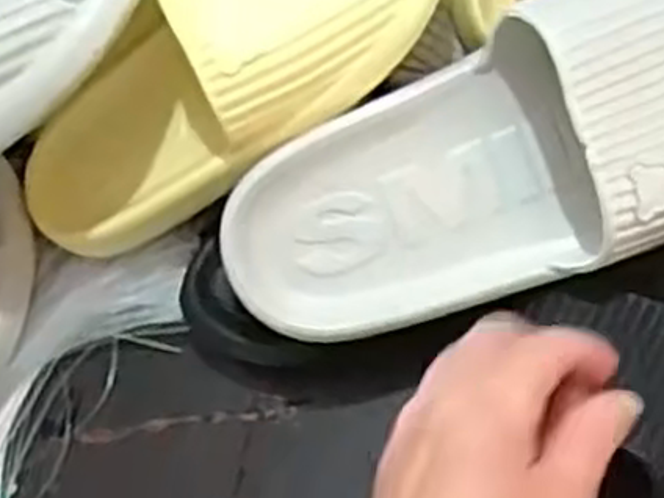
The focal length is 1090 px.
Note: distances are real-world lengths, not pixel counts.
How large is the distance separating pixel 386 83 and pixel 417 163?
0.139 ft

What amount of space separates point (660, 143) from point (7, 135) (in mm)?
251

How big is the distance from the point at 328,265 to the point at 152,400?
0.409 feet

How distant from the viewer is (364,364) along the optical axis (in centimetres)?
50.5

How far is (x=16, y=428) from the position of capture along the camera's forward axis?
21.34 inches

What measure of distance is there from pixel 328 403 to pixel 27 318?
0.483 ft

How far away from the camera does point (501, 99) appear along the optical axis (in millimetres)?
458

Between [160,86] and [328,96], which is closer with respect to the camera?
[328,96]

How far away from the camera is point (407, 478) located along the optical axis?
331 mm

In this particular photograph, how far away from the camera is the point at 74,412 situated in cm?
54.1

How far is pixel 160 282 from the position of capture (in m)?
0.543

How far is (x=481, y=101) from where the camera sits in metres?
0.457

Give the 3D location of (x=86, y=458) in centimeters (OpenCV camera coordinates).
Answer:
(-10.8, 9.5, 53.5)

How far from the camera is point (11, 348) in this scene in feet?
1.784

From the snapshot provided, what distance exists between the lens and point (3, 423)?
1.775 feet

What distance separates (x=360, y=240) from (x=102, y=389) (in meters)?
0.157

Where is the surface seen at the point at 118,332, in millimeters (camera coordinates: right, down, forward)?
(-96, 39, 543)

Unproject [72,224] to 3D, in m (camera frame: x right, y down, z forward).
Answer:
(-0.119, -0.012, 0.554)

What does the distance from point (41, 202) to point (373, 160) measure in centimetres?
17.7
